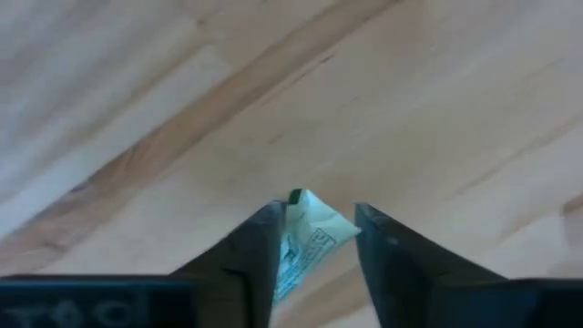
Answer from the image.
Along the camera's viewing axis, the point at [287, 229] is 0.099 m out.
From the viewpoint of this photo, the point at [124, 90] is 0.069 m away.
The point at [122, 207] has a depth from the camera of 0.083 m.
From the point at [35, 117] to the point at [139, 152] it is 0.024 m.
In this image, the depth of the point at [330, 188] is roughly 0.094 m.
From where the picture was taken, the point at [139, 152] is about 0.077 m away.
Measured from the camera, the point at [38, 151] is 0.074 m away.
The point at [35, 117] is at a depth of 0.070 m.
